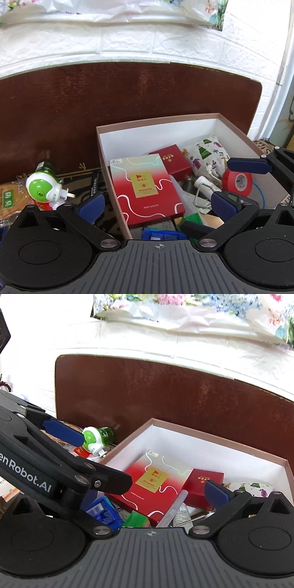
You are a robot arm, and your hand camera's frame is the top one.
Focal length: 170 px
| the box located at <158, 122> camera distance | 35cm. |
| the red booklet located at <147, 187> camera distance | 28cm. |
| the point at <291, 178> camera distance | 12cm. |
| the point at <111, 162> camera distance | 32cm. |
